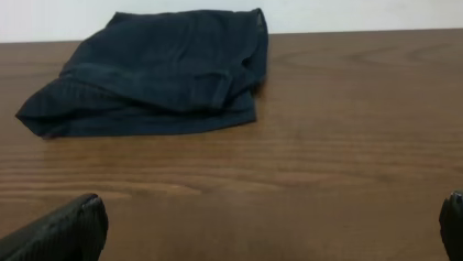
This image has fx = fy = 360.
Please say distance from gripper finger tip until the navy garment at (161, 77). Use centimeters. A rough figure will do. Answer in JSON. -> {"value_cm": 31}
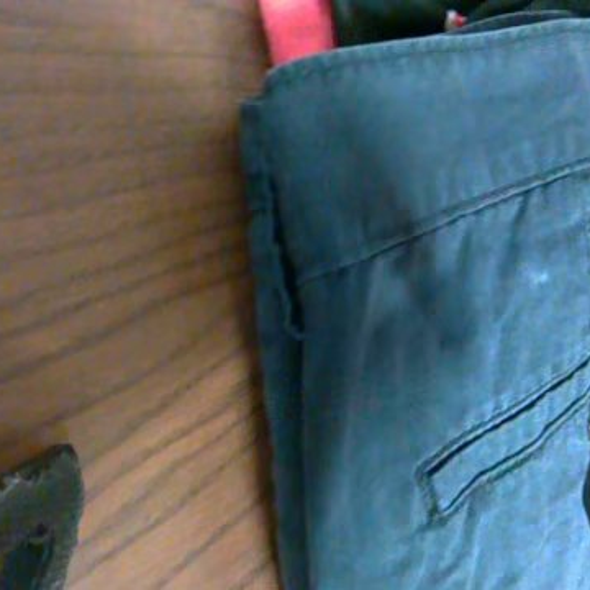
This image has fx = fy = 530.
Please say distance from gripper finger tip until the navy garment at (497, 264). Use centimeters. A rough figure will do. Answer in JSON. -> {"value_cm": 7}
